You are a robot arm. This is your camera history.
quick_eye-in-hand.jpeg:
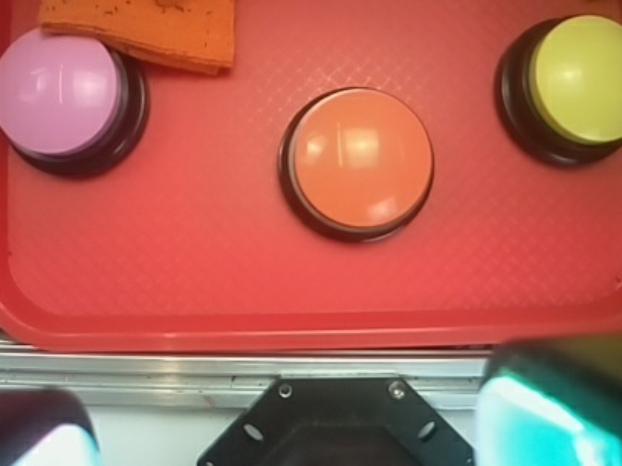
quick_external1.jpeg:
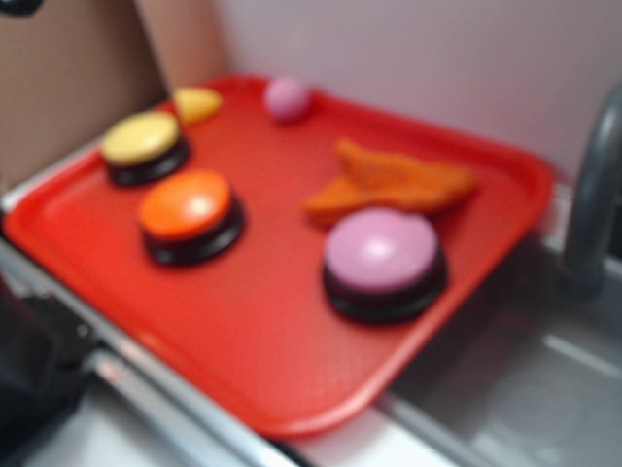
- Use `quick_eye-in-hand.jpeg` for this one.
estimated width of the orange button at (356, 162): 82 millimetres
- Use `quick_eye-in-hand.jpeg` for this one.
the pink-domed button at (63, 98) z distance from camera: 261 millimetres
